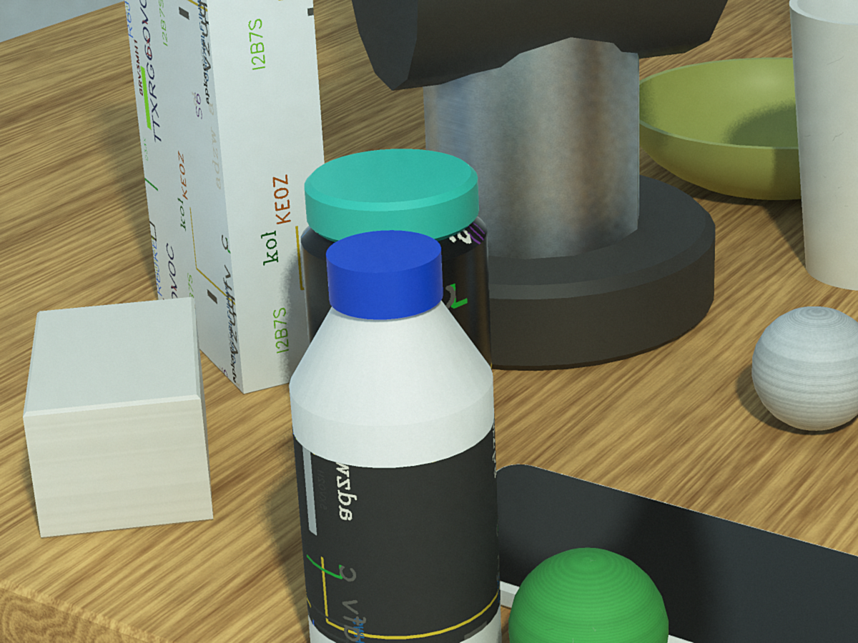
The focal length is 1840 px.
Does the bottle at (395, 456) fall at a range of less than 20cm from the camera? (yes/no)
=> no
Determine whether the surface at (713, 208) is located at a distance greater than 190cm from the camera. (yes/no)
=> no
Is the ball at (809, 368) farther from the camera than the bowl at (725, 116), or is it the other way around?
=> The bowl is farther.
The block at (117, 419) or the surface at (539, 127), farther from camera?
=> The surface at (539, 127) sits farther back.
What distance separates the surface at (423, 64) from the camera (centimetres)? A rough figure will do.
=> The surface at (423, 64) sits about 66cm away.
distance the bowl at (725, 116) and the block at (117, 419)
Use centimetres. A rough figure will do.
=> They're about 44cm apart.
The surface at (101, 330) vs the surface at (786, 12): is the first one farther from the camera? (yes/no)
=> no
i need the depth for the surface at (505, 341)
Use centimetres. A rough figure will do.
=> Approximately 68cm.
